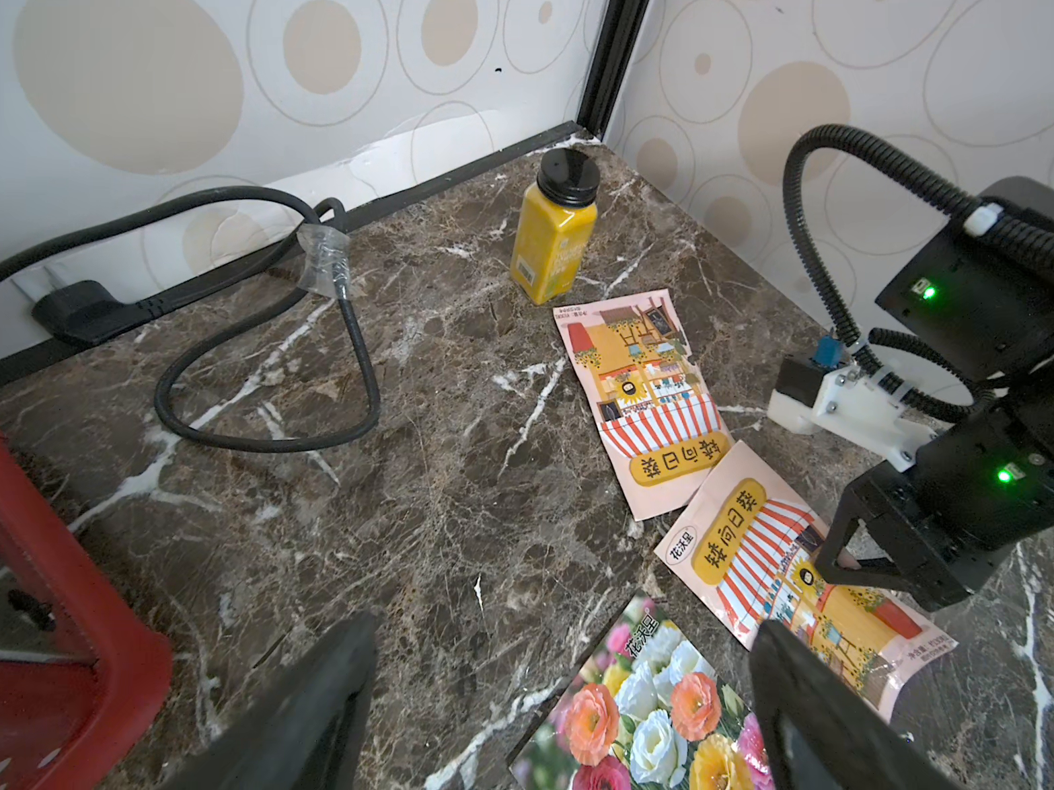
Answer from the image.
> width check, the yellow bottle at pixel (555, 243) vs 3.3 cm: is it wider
yes
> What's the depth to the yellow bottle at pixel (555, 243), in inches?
12.8 in
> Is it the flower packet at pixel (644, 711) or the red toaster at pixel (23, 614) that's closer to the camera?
the red toaster
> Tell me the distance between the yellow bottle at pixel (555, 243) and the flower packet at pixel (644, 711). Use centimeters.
28.1 cm
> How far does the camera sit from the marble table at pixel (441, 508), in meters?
0.283 m
